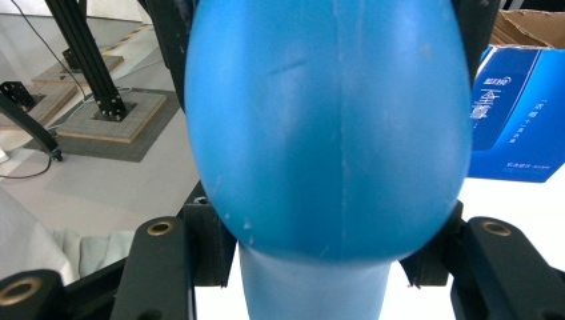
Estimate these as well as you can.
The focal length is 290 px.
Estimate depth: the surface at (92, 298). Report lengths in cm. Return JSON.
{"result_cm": 6.3}
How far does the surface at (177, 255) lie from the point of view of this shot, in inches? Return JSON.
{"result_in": 2.4}
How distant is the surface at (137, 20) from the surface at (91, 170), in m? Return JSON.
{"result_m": 1.984}
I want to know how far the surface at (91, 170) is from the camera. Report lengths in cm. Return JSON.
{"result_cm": 126.6}
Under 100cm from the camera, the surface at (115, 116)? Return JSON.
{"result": false}
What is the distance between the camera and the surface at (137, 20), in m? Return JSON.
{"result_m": 2.656}
